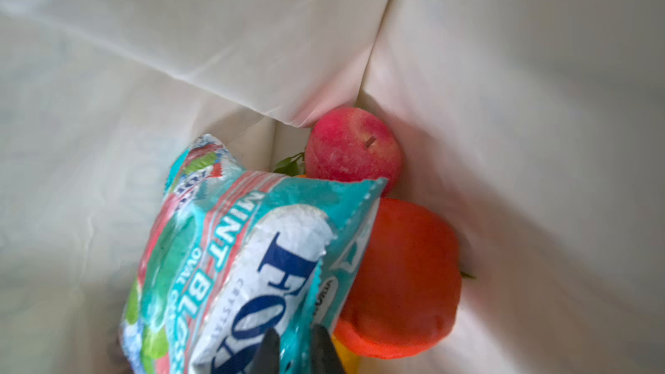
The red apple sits 0.101 metres from the gripper's fingertips.
